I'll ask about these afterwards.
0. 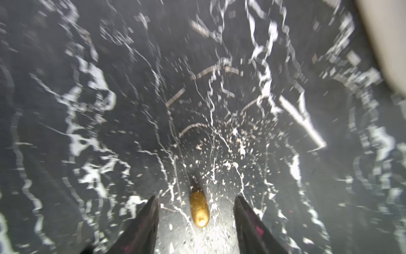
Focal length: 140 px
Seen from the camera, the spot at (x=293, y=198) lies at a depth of 167 mm.
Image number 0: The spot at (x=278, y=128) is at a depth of 172 mm.
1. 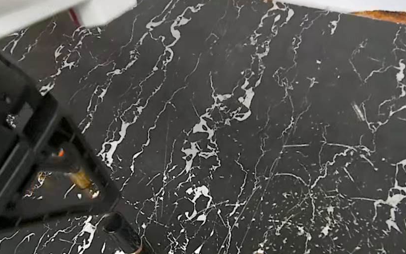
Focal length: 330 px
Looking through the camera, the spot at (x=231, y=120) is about 413 mm away.
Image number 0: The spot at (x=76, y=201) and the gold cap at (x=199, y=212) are 131 mm apart.
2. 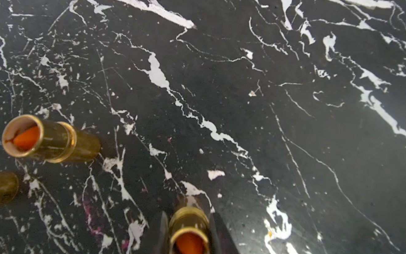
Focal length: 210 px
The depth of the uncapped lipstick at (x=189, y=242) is 86 mm.
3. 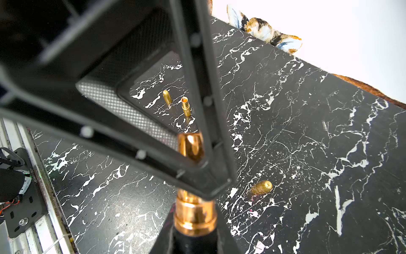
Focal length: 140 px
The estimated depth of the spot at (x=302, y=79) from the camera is 397 mm.
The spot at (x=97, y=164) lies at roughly 346 mm from the camera.
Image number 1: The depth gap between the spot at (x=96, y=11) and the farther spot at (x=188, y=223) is 166 mm.
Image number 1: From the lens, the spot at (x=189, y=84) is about 459 mm away.
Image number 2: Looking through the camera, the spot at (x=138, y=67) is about 147 mm away.
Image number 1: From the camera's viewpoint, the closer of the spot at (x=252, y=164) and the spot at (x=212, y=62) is the spot at (x=252, y=164).
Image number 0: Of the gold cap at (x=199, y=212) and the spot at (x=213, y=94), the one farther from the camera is the spot at (x=213, y=94).
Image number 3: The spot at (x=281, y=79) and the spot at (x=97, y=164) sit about 527 mm from each other.
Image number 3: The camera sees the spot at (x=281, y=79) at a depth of 403 mm.
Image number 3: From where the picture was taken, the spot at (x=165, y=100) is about 396 mm away.
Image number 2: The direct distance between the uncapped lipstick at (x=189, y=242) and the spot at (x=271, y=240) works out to 73 mm.
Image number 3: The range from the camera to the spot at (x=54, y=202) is 319 mm.
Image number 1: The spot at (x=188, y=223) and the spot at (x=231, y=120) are 133 mm apart.
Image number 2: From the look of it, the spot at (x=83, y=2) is 152 mm from the camera.
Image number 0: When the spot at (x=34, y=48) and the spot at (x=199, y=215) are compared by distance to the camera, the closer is the spot at (x=199, y=215).
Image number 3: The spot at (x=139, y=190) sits 311 mm from the camera.
